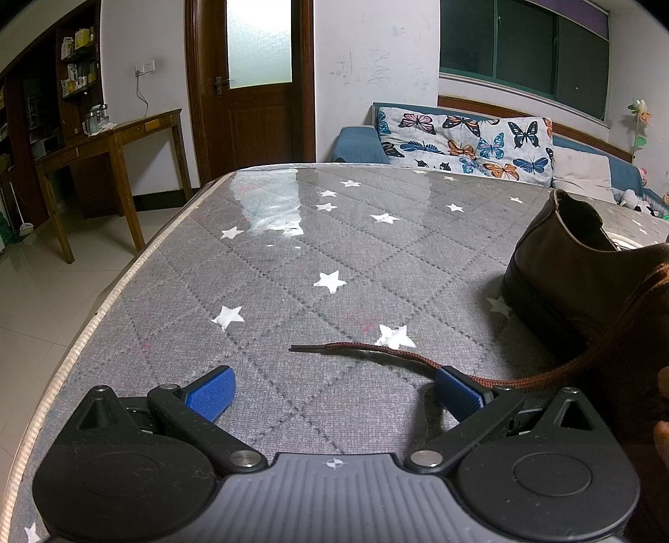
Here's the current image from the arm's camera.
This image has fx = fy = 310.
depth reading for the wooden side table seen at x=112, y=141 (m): 1.106
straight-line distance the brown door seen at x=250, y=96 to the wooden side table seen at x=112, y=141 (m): 1.128
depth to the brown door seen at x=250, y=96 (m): 1.866
